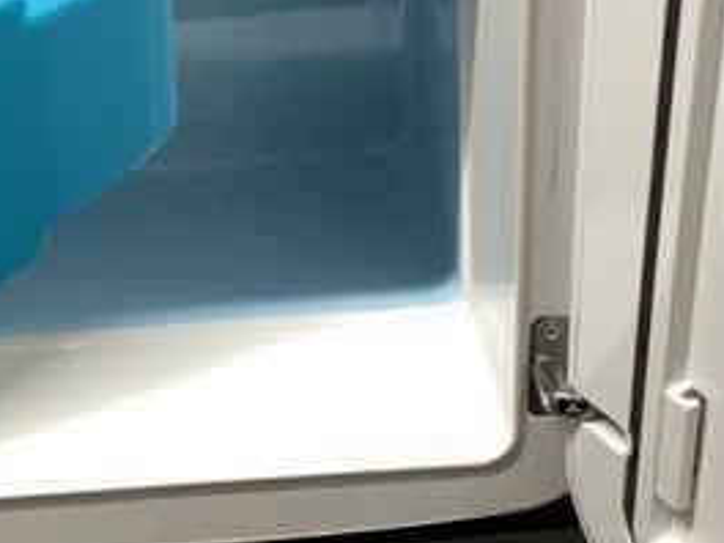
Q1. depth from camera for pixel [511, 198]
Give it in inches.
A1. Roughly 13.4 inches.

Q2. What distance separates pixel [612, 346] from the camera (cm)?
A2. That's 32.3 centimeters.

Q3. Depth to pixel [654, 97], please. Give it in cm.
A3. Depth: 28.2 centimeters.

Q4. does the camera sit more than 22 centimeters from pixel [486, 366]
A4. yes

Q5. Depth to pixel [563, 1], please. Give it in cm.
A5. 30.2 centimeters.

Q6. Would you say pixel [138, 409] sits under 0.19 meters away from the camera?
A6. no

